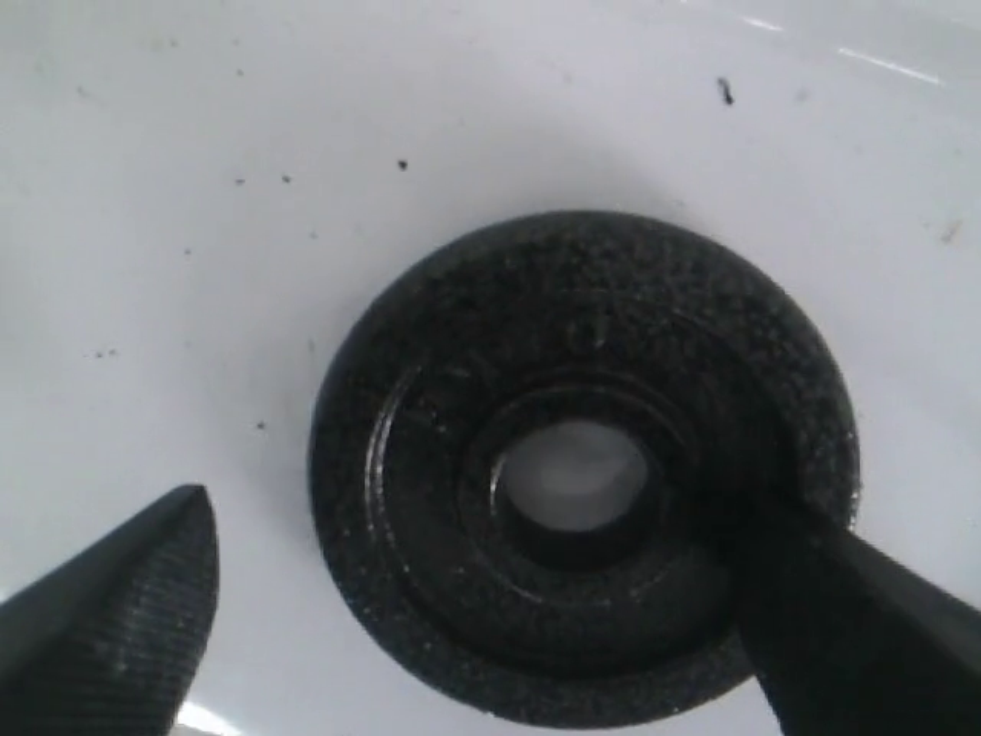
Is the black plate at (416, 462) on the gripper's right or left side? Left.
